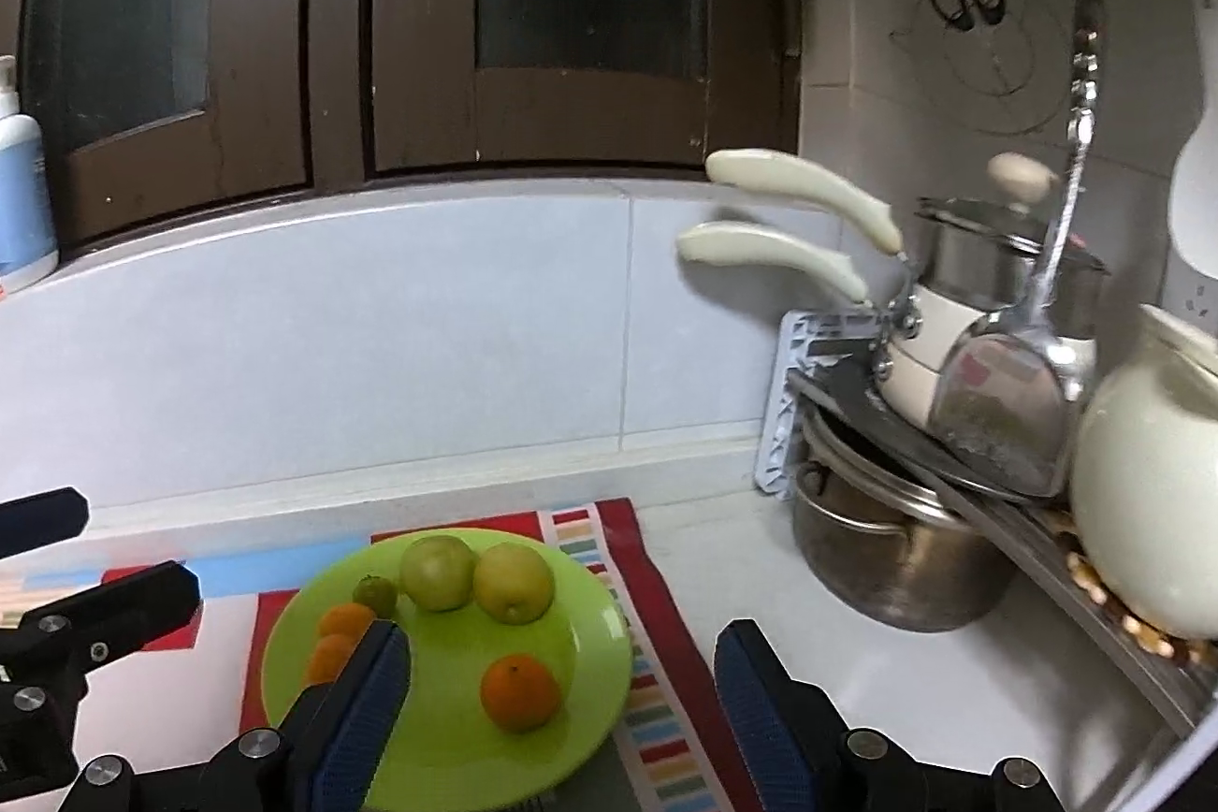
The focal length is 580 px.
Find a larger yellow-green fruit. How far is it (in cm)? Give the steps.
Pixel: (437, 570)
Edges: (430, 610), (444, 534)
Apparent size = √((444 - 430)² + (610 - 534)²) = 77 px
Physical size ≈ 4.9 cm
Distance = focal length × physical size / apparent size = 580 × 4.9 / 77 = 36.9 cm
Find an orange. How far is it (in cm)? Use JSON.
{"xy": [519, 692], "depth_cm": 27.9}
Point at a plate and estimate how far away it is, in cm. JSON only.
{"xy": [447, 763], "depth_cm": 26.7}
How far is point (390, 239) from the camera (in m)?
0.333
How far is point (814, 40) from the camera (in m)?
0.351
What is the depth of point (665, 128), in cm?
39.4
